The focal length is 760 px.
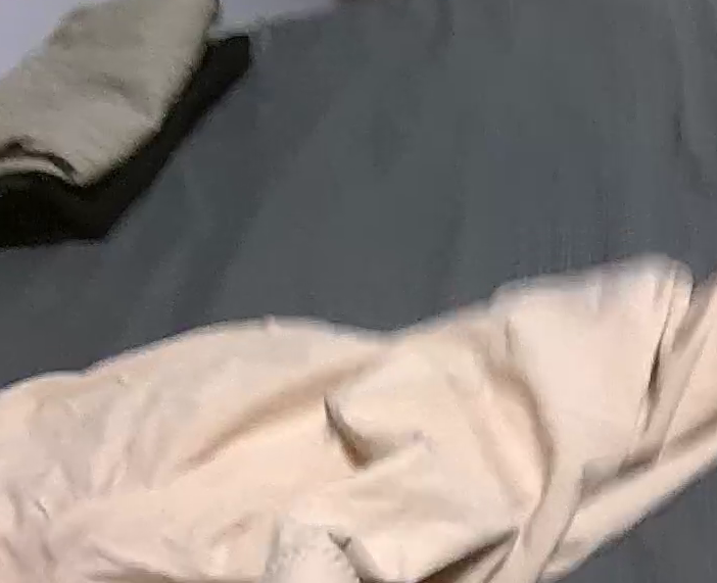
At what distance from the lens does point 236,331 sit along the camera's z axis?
0.27 metres

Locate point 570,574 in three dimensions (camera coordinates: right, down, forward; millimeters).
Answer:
(55, 72, 180)

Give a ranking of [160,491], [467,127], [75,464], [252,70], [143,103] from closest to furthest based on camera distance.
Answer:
[160,491] → [75,464] → [467,127] → [143,103] → [252,70]

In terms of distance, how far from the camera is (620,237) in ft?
0.89

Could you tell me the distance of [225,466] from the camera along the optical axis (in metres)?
0.21

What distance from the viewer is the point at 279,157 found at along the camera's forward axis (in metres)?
0.40

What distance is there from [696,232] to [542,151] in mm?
89

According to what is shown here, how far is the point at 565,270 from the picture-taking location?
10.52 inches

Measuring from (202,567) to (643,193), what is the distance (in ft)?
0.71

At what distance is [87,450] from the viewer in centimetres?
24.5

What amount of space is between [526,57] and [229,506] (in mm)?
309

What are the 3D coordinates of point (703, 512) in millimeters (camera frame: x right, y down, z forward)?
(92, 56, 180)

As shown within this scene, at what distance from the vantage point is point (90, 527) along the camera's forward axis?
20.9 cm

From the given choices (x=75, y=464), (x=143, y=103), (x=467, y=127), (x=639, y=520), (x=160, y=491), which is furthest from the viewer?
(x=143, y=103)

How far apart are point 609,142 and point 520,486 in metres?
0.19

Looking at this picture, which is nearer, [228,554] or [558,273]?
[228,554]

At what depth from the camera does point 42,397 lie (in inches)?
12.23

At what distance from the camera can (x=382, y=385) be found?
211mm

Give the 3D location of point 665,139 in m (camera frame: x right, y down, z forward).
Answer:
(0.132, -0.071, 0.309)

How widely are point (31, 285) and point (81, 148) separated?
0.08 metres

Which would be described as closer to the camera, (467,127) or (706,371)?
(706,371)

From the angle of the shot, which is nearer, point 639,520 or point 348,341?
point 639,520

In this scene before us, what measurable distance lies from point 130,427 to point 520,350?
0.423ft
